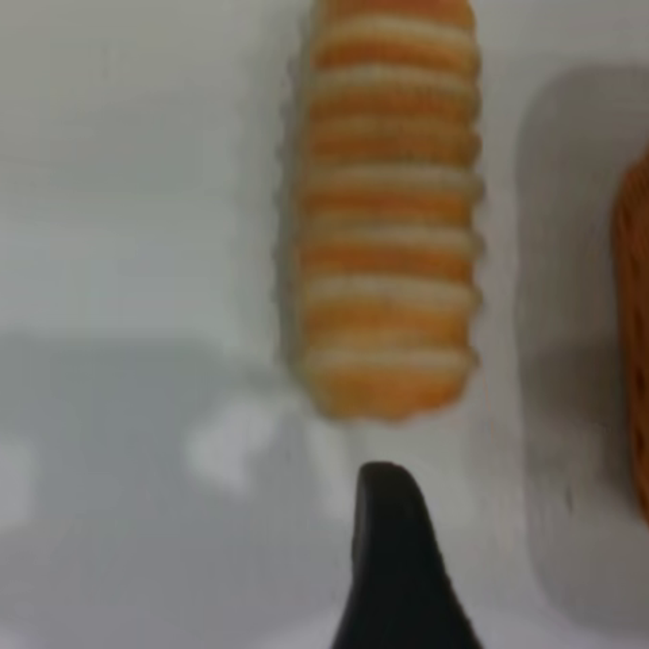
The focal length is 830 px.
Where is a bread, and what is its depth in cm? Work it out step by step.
Position in the image: (387, 246)
Endpoints: (295, 206), (473, 211)
Span in the image = √((473 − 295)² + (211 − 206)²) = 178 px
Actual span ≈ 5.9 cm
Depth = focal length × actual span ÷ span in the image = 830 × 5.9 ÷ 178 = 27.5 cm
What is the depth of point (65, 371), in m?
0.28
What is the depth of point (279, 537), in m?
0.29
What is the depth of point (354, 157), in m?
0.27
